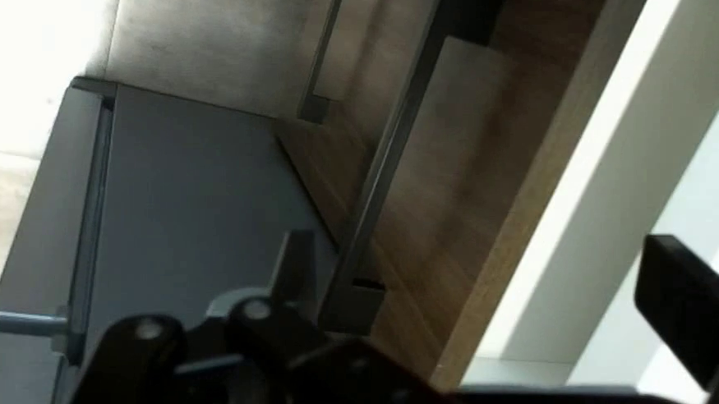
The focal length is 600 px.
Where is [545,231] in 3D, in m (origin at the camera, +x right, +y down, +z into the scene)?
(0.128, 0.021, 0.415)

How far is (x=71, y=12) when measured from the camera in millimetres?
909

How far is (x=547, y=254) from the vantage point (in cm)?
42.3

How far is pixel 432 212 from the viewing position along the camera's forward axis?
1.060 ft

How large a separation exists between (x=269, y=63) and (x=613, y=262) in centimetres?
74.5

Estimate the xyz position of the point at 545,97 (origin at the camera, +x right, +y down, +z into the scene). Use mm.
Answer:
(80, -45, 259)

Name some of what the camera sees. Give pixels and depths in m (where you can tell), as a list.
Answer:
- whitish inner box (654, 164): 0.402 m
- dark bar handle (403, 115)

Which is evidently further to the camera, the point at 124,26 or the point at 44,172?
the point at 124,26

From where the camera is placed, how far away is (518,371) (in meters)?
0.454

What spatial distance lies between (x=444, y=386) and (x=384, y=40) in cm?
42.8

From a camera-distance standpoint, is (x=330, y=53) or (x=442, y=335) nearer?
(x=442, y=335)

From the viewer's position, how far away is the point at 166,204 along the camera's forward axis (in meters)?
0.652

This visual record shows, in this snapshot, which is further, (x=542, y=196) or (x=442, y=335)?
(x=442, y=335)

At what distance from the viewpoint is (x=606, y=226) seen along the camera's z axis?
1.375ft

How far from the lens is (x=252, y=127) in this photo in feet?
3.242

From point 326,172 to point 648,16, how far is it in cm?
43.0

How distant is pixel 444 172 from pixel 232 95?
0.786m

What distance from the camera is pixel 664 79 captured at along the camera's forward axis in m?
0.380
